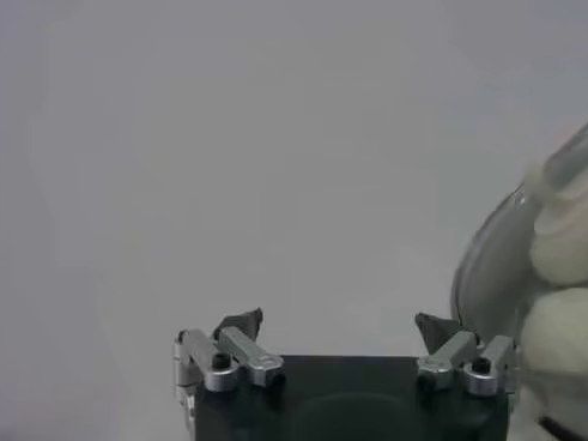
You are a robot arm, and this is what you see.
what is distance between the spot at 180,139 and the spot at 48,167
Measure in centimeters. 19.2
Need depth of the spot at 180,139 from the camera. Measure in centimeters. 56.6
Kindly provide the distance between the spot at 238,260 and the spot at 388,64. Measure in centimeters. 34.8
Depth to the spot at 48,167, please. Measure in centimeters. 58.2
